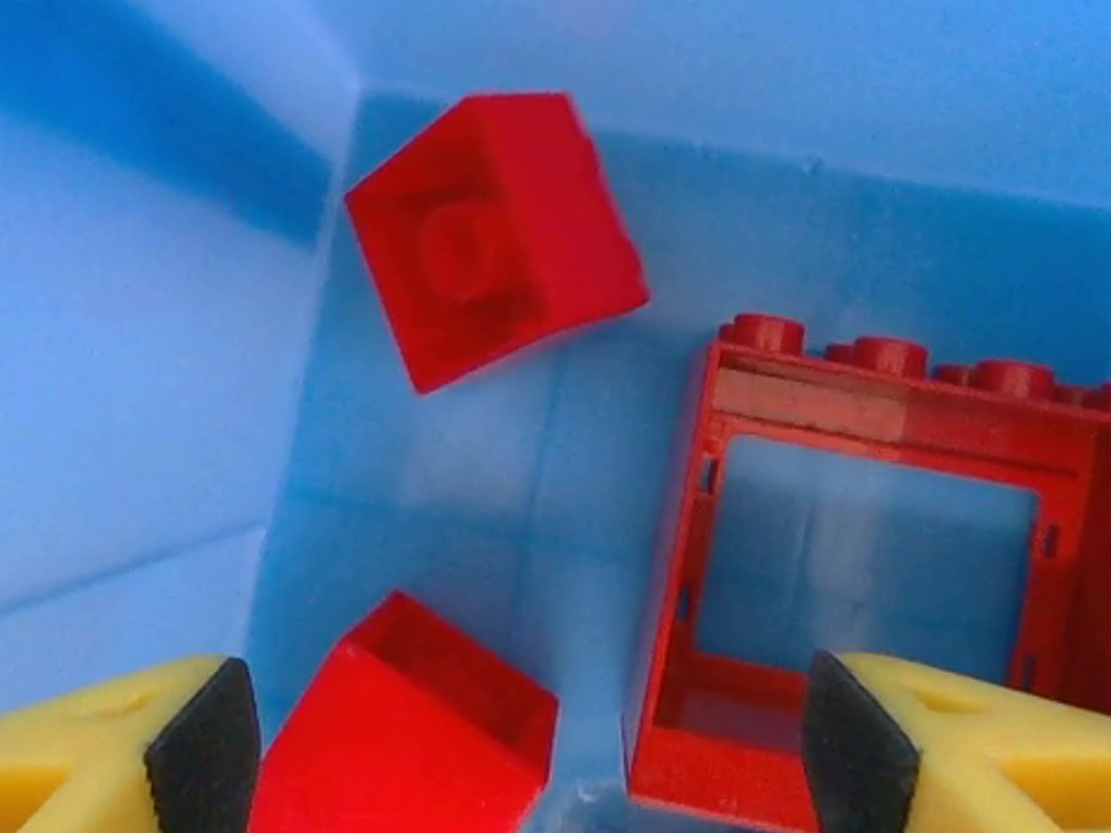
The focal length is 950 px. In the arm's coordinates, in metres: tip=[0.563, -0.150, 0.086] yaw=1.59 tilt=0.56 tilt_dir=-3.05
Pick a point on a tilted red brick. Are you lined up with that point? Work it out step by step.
Tilted red brick: pixel (397, 766)
Spot straight below the gripper: (542, 608)
Gap right in the image ~ -0.017 m
Gap up in the image ~ -0.014 m
Image right, in the arm's axes = (cos(yaw), sin(yaw)) = (cos(1.59), sin(1.59)) = (-0.019, 1.000)
Image up, in the arm's axes = (-sin(yaw), cos(yaw)) = (-1.000, -0.019)
Move = gap right * image right + gap up * image up = -0.017 * (-0.019, 1.000) + (-0.014) * (-1.000, -0.019) = (0.014, -0.017) m
Target = tip + move = (0.563, -0.150) + (0.014, -0.017) = (0.577, -0.167) m
Distance to move = sqrt(0.014**2 + (-0.017)**2) = 0.022 m
Lined up (within 0.02 m)? 0.022 >= 0.02, so no
